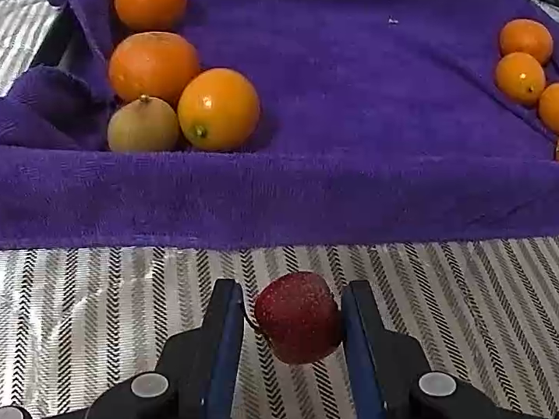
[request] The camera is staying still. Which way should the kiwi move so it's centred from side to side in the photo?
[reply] right
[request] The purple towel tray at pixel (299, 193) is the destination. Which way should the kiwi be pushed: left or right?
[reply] right
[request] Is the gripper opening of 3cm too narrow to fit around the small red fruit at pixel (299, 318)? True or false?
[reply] false
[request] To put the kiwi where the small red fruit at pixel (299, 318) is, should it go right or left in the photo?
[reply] right
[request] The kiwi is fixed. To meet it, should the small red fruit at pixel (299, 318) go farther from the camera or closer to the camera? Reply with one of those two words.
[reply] farther
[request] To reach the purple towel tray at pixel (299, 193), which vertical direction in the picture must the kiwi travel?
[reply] down
